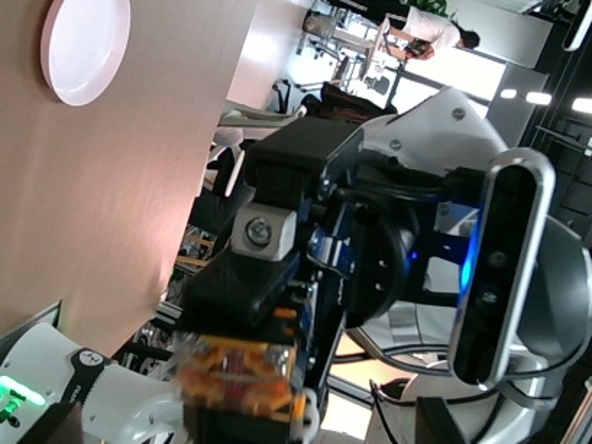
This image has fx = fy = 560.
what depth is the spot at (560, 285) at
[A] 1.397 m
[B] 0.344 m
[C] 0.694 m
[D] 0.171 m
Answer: B
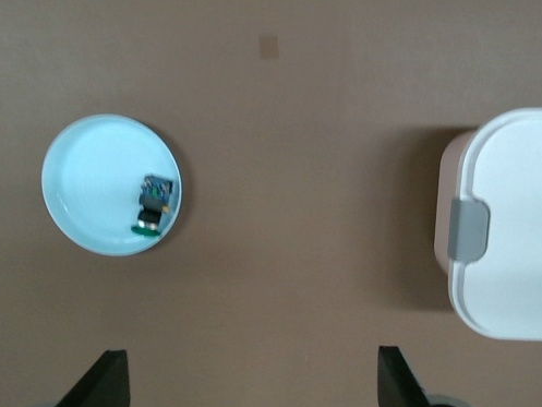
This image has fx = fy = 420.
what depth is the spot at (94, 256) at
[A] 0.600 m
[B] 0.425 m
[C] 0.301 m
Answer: A
